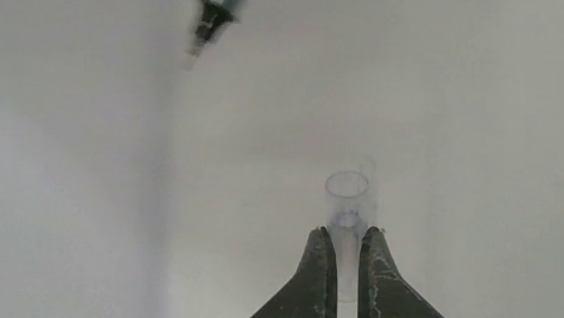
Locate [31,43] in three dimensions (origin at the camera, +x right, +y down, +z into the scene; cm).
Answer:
(-26.8, -12.5, 62.9)

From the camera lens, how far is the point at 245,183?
1.842ft

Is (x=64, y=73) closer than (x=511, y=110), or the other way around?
(x=511, y=110)

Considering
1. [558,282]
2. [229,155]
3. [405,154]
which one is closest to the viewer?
[558,282]

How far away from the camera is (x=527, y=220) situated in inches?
11.66

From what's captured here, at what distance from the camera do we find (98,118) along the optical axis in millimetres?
668

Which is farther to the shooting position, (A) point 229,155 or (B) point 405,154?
(A) point 229,155

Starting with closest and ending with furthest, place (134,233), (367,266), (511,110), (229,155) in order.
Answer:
1. (367,266)
2. (511,110)
3. (229,155)
4. (134,233)

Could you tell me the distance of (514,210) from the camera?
0.997ft

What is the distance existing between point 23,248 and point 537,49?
56.8cm

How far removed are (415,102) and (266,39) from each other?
0.214 m

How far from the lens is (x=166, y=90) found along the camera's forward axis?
0.710 m

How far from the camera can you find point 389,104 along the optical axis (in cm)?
39.5

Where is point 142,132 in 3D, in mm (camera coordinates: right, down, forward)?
(-169, -33, 695)

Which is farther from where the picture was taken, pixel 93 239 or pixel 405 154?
pixel 93 239

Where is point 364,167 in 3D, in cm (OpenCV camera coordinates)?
(6.4, 0.6, 41.4)

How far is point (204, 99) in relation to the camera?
645mm

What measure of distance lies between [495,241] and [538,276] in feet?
0.110

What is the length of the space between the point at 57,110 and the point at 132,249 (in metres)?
0.187

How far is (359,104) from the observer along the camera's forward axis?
0.423 m

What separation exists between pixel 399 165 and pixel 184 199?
35.7 cm

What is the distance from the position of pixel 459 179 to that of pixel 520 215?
1.96 inches

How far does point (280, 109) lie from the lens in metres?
0.515
